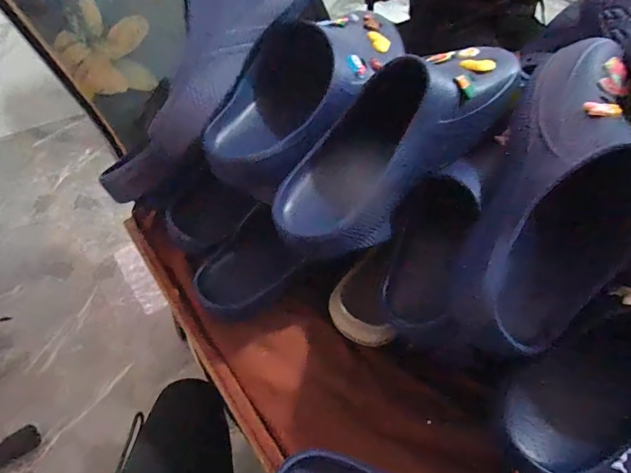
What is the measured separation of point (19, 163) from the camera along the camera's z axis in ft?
4.74

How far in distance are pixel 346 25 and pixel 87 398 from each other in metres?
1.00

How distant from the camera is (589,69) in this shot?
0.33 meters

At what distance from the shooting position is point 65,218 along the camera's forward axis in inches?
51.59

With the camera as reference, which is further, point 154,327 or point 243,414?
point 154,327

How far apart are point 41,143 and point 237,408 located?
1.58 m

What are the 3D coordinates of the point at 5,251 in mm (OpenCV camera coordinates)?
(-995, 48, 1235)

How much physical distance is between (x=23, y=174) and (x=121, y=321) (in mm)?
816

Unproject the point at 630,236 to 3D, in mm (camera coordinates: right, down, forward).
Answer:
(245, 0, 299)

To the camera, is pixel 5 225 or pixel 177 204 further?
pixel 5 225

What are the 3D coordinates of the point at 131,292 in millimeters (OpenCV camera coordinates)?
(-512, 155, 1073)

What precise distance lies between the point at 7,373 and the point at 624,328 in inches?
49.22

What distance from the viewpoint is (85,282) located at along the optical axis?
1.17 m

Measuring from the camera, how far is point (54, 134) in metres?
1.54

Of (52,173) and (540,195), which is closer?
(540,195)

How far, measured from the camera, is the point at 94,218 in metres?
1.32

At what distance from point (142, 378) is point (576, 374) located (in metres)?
0.95

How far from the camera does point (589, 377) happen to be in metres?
0.35

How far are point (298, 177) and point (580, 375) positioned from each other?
31.9cm

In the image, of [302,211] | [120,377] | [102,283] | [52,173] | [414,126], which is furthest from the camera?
[52,173]

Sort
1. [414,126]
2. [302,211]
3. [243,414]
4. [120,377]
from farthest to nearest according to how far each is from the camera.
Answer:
[120,377] → [243,414] → [302,211] → [414,126]

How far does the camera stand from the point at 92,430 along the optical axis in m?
0.91

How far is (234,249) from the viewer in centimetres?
47.1
